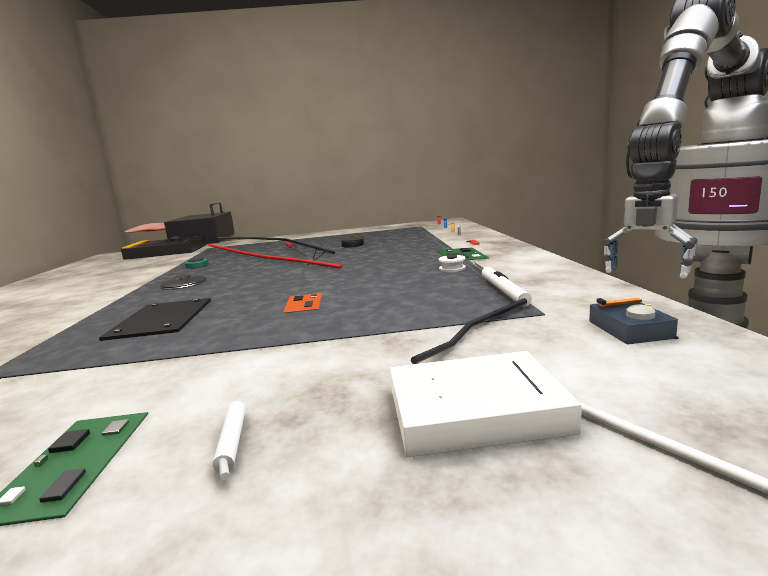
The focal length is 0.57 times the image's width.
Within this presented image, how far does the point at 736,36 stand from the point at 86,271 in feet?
9.45

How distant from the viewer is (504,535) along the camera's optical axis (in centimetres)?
49.3

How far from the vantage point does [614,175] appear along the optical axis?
383.3cm

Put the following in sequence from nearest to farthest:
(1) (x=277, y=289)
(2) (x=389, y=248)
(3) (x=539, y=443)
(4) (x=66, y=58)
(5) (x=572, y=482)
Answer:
1. (5) (x=572, y=482)
2. (3) (x=539, y=443)
3. (1) (x=277, y=289)
4. (2) (x=389, y=248)
5. (4) (x=66, y=58)

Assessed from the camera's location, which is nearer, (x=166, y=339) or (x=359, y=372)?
(x=359, y=372)

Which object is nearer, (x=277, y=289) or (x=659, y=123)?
(x=659, y=123)

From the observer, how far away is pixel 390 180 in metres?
3.79

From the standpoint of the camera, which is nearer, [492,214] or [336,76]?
[336,76]

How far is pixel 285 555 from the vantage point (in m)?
0.49

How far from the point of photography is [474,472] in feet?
1.96

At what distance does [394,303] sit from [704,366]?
777mm

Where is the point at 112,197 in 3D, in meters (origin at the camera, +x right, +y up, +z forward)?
(-2.190, 0.730, 3.595)

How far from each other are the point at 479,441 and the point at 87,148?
3773mm

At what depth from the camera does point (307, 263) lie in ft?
6.84

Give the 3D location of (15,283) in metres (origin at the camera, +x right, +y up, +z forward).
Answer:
(-1.901, 0.023, 2.300)

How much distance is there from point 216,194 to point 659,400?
3627 millimetres

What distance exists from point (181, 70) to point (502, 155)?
266.6 cm

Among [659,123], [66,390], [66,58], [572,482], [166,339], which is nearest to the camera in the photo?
[572,482]

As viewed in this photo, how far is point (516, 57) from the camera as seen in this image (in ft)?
11.92

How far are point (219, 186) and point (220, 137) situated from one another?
38.8cm

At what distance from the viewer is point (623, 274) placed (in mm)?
3860

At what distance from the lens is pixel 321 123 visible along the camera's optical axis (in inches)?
142.99

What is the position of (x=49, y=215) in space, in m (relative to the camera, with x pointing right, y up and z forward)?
(-2.112, 0.458, 2.815)
